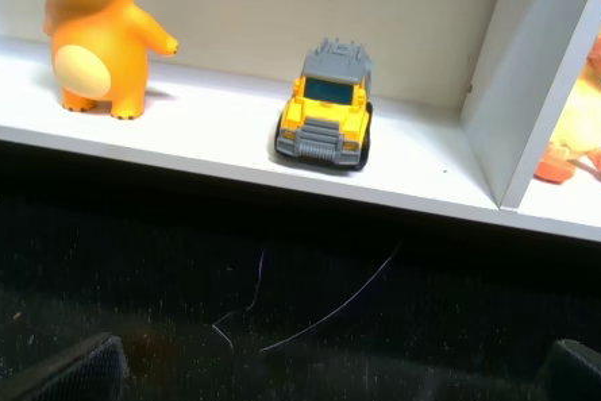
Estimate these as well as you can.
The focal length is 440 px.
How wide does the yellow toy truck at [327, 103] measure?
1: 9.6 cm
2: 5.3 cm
2
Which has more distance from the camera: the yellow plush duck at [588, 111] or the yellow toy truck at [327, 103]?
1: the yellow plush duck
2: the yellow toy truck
1
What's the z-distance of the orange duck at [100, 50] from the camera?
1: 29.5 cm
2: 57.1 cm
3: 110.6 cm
1
